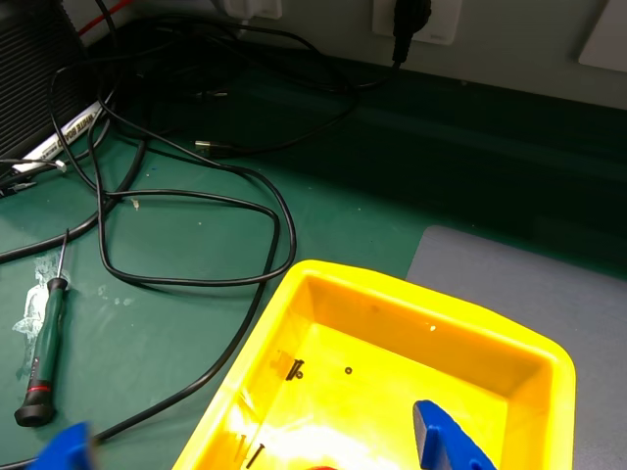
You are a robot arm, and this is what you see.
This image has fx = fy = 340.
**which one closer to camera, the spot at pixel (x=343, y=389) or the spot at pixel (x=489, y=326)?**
spot at pixel (x=489, y=326)

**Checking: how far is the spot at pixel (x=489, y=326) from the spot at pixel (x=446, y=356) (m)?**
0.039

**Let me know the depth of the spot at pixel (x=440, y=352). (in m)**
0.206

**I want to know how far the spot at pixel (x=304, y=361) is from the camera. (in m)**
0.229

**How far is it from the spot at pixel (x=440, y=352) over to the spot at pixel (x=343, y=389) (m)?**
0.065

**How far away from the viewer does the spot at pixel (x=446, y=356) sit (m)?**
0.207

